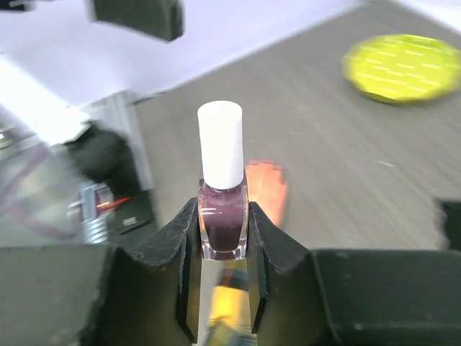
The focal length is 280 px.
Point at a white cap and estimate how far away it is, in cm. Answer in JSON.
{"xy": [220, 117], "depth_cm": 9.3}
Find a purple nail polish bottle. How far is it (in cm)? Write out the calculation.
Location: (223, 190)
Edge pixels: (199, 180), (245, 180)
Apparent span = 245 - 199 = 46 px
Physical span ≈ 1.9 cm
Depth = focal length * physical span / apparent span = 280 * 1.9 / 46 = 11.6 cm
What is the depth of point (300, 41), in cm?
67.7
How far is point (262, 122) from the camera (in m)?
0.56
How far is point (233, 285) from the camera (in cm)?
34.6
